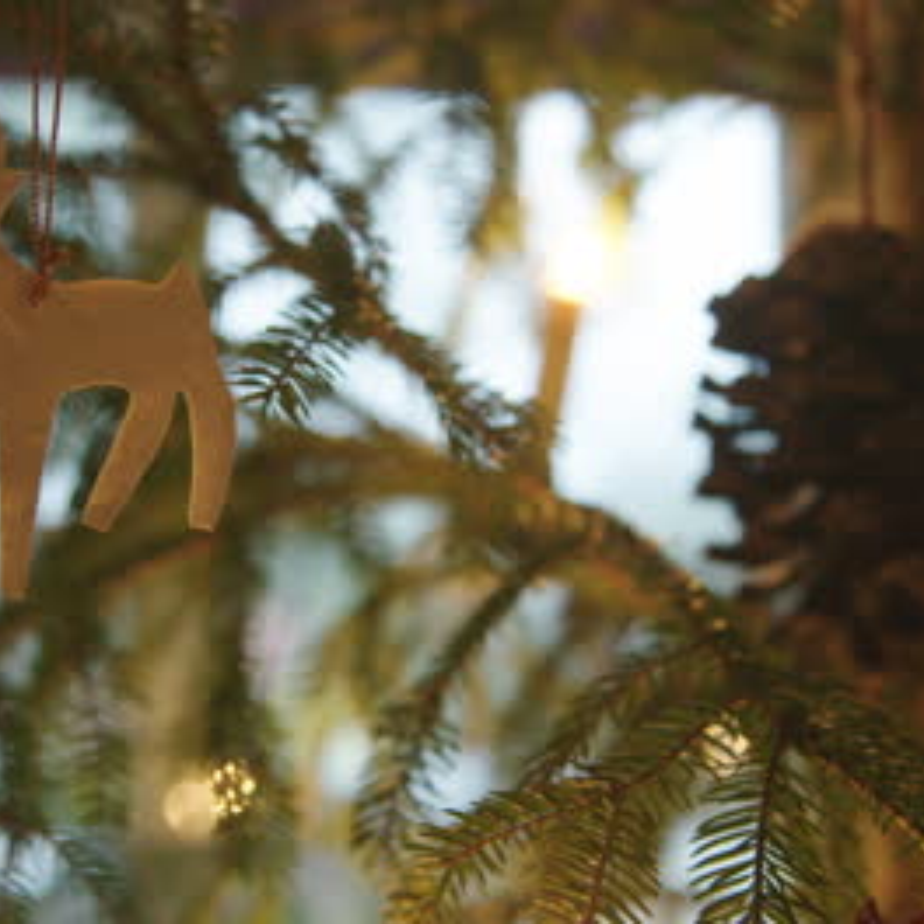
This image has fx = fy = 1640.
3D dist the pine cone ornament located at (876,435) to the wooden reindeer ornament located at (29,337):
6.3 inches.
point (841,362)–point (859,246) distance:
1.0 inches.
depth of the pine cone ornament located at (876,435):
12.5 inches.
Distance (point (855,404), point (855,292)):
0.9 inches.
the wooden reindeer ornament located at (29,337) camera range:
10.3 inches.
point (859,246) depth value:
12.8 inches.
